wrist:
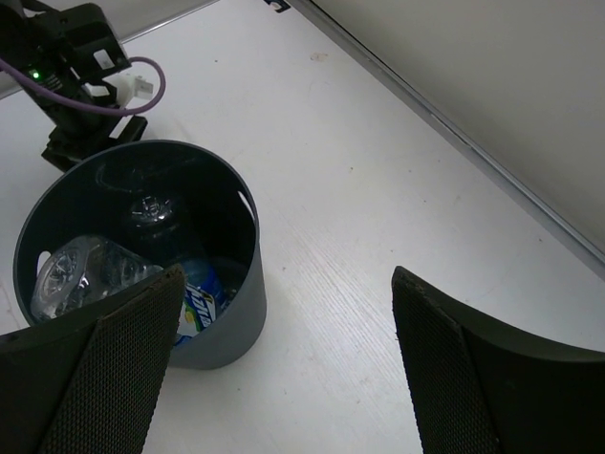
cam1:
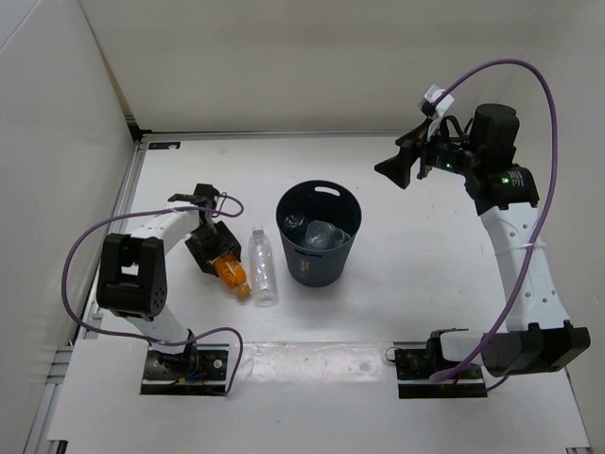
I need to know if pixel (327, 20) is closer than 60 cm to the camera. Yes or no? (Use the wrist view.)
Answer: no
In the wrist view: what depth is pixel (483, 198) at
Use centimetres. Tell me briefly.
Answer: The depth of pixel (483, 198) is 58.9 cm.
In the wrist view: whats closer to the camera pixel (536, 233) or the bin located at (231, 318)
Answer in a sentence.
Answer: Out of pixel (536, 233) and the bin located at (231, 318), closest to the camera is the bin located at (231, 318).
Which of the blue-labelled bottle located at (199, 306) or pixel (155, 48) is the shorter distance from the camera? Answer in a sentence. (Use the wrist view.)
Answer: Of the blue-labelled bottle located at (199, 306) and pixel (155, 48), the lower depth value goes to the blue-labelled bottle located at (199, 306).
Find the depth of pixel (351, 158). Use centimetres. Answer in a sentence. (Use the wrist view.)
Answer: The distance between the camera and pixel (351, 158) comes out to 62.1 cm.
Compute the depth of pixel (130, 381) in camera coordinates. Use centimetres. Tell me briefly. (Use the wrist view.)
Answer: Along the camera's viewing axis, pixel (130, 381) is 10.5 cm out.
